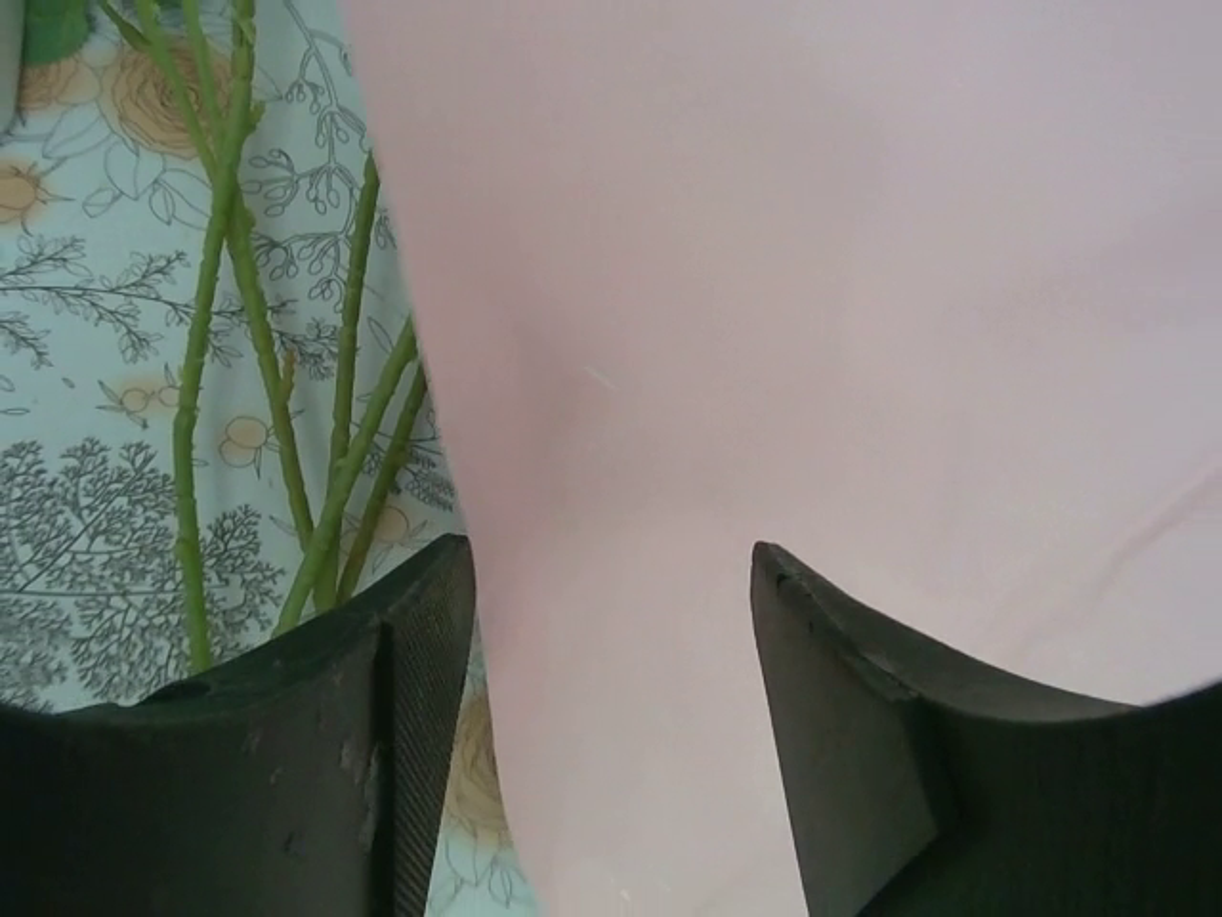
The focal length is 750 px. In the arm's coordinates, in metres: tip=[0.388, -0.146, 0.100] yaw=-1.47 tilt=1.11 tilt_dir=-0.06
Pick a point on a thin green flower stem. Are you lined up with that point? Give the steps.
Thin green flower stem: at (401, 358)
Going straight down, the gripper lands at: (530, 577)
Gap right in the image ~ -0.042 m
Gap up in the image ~ 0.065 m
Image right, in the arm's axes = (cos(yaw), sin(yaw)) = (cos(-1.47), sin(-1.47)) = (0.101, -0.995)
Image up, in the arm's axes = (-sin(yaw), cos(yaw)) = (0.995, 0.101)
Move = gap right * image right + gap up * image up = -0.042 * (0.101, -0.995) + 0.065 * (0.995, 0.101) = (0.060, 0.048) m
Goal = tip + move = (0.388, -0.146) + (0.060, 0.048) = (0.448, -0.098) m
Length of the move = sqrt(0.060**2 + 0.048**2) = 0.077 m
Lined up (within 0.02 m)? 0.077 >= 0.02, so no
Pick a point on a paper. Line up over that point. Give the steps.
Paper: at (842, 281)
Going straight down, the gripper lands at: (530, 577)
Gap right in the image ~ 0.110 m
Gap up in the image ~ 0.107 m
Image right, in the arm's axes = (cos(yaw), sin(yaw)) = (cos(-1.47), sin(-1.47)) = (0.101, -0.995)
Image up, in the arm's axes = (-sin(yaw), cos(yaw)) = (0.995, 0.101)
Move = gap right * image right + gap up * image up = 0.110 * (0.101, -0.995) + 0.107 * (0.995, 0.101) = (0.118, -0.099) m
Goal = tip + move = (0.388, -0.146) + (0.118, -0.099) = (0.506, -0.245) m
Length of the move = sqrt(0.118**2 + (-0.099)**2) = 0.154 m
Already lined up (within 0.02 m)? 0.154 >= 0.02, so no
